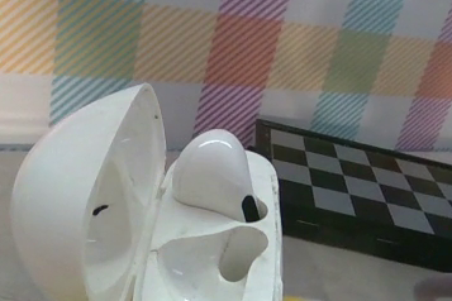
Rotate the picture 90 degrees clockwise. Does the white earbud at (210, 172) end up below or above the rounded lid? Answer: below
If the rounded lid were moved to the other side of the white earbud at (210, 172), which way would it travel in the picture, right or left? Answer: right
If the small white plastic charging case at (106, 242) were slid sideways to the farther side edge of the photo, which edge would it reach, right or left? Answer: right
